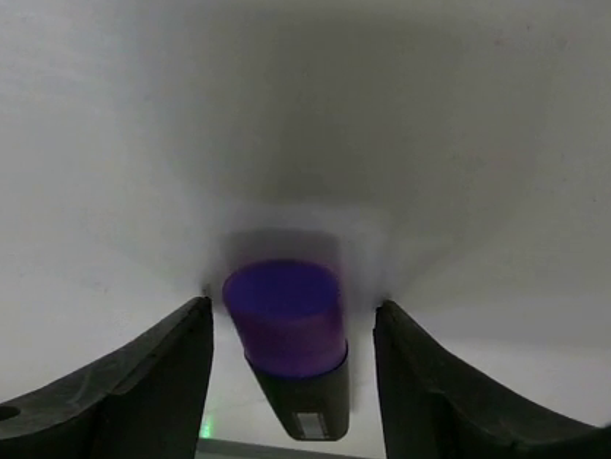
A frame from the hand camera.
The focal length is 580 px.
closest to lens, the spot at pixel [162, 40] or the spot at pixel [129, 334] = spot at pixel [162, 40]
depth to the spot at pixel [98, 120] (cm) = 9.9
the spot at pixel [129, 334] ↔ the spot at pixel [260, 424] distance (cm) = 8.5
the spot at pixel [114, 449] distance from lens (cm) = 7.8
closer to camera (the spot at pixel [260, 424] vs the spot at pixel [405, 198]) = spot at pixel [405, 198]
